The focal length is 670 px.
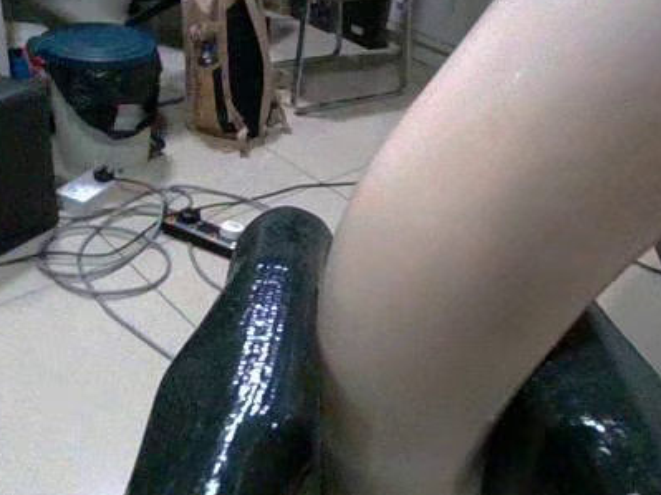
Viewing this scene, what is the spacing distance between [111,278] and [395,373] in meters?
1.11

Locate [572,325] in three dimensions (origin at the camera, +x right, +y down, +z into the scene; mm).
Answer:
(25, 8, 69)

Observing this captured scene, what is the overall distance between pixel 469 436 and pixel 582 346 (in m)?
0.01

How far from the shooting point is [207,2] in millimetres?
1334

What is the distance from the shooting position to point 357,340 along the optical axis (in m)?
0.06

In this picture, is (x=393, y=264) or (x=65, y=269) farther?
(x=65, y=269)

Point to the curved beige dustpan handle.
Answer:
[583,103]

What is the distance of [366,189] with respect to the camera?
6.2 centimetres

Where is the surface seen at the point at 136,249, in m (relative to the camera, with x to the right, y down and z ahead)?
(-0.338, 0.001, 1.176)

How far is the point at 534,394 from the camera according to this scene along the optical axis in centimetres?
6.3

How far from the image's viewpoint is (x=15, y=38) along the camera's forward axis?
1355 mm

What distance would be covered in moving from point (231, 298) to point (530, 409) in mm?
30

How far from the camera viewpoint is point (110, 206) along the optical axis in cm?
125.4

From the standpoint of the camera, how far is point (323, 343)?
6.6 cm

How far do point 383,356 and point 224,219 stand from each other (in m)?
1.22

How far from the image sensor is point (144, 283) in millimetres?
1112

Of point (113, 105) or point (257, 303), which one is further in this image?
point (113, 105)

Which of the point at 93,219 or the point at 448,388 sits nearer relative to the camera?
the point at 448,388
